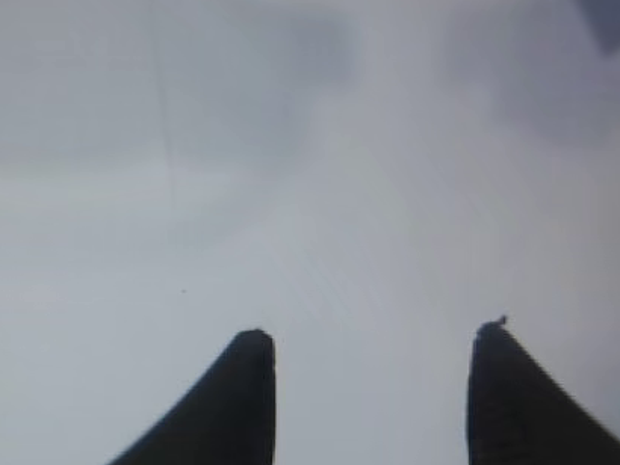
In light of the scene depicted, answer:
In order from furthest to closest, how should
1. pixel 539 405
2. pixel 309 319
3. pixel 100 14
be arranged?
pixel 309 319, pixel 100 14, pixel 539 405

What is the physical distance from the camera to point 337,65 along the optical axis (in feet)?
0.74

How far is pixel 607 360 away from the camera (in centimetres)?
24.6

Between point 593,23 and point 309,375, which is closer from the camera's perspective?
point 593,23

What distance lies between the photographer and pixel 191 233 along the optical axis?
235 millimetres

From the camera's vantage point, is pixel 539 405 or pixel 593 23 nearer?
pixel 539 405

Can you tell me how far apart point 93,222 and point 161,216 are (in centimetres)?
2.0

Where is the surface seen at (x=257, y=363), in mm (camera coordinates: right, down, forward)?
(-7, 18, 107)

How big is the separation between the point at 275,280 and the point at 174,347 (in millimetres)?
39

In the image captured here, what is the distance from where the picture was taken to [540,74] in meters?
0.23

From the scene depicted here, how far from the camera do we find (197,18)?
221mm

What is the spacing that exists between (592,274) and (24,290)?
7.06 inches

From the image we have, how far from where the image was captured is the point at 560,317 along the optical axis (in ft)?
0.80

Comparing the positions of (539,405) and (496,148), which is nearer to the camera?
(539,405)

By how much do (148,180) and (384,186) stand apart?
73mm

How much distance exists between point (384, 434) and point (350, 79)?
11.7 cm

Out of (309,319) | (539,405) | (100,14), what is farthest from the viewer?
(309,319)

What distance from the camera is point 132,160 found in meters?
0.23

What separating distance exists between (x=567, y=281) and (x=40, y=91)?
0.573ft

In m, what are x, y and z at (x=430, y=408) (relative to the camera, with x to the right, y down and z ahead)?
(0.040, 0.058, 0.248)

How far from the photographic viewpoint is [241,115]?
0.746 ft

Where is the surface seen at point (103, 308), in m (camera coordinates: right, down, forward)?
(-0.064, 0.023, 0.240)

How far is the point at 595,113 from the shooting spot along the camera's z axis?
0.23 metres
